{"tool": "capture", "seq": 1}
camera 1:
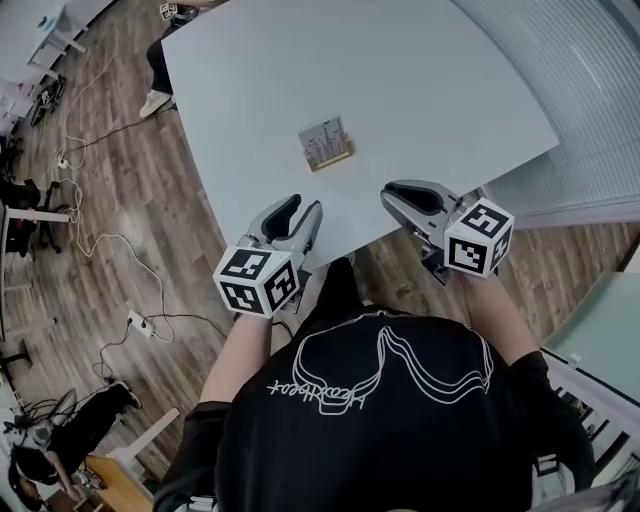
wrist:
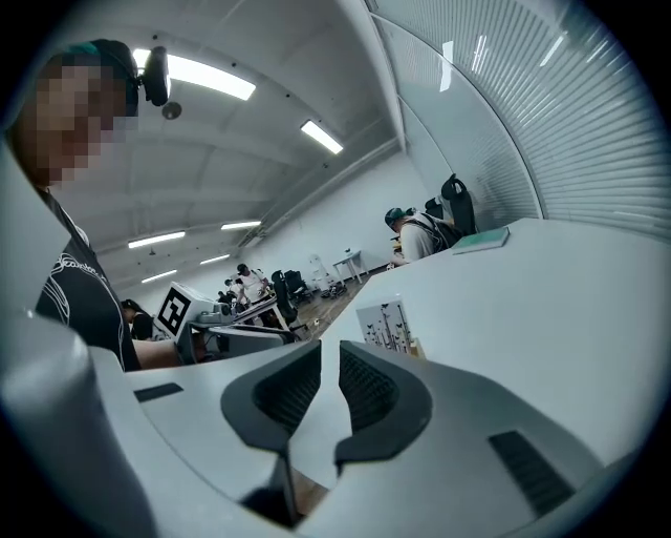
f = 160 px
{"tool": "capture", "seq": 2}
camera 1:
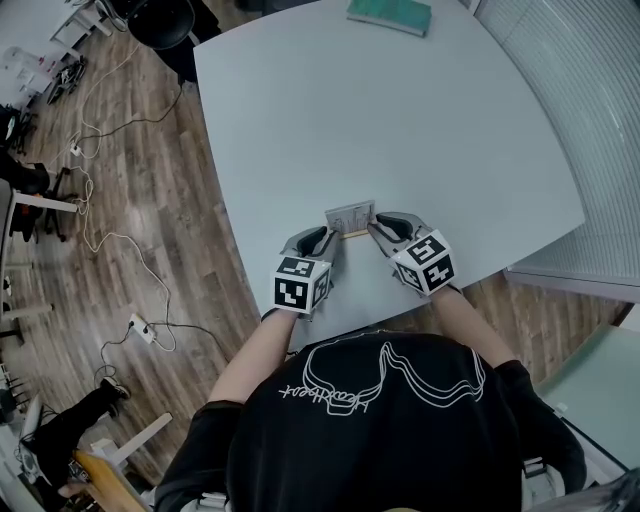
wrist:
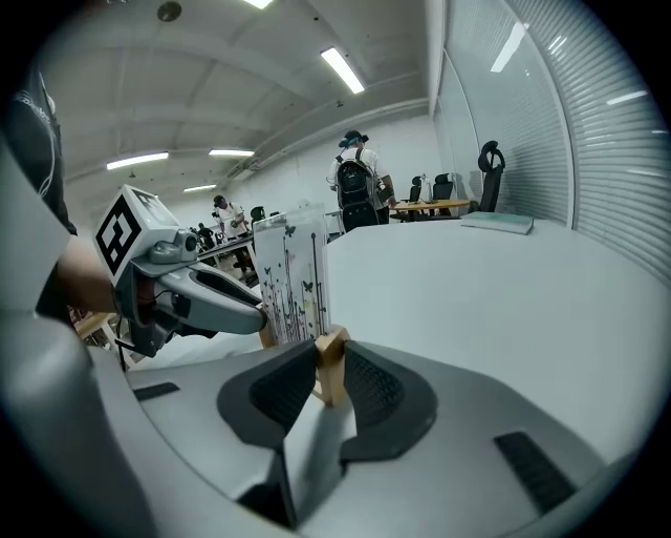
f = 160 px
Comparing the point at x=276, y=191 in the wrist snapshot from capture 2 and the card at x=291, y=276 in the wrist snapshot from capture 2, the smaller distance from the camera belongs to the card at x=291, y=276 in the wrist snapshot from capture 2.
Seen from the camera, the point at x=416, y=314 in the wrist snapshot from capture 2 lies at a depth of 0.2 metres.
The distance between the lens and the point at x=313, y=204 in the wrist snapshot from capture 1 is 4.9 metres.
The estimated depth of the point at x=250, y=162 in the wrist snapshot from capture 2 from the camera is 4.4 metres.
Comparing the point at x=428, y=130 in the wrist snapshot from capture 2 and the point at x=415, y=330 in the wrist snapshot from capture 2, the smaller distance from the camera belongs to the point at x=415, y=330 in the wrist snapshot from capture 2.
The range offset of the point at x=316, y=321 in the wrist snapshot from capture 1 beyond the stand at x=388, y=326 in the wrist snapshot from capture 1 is 2.8 metres.
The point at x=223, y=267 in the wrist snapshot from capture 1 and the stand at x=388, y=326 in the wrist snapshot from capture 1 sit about 7.3 metres from each other.
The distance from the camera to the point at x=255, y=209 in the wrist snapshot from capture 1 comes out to 5.0 metres.
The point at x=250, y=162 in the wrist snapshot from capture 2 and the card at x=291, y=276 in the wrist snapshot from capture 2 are 6.1 metres apart.
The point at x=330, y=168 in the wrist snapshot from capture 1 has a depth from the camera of 4.1 metres.
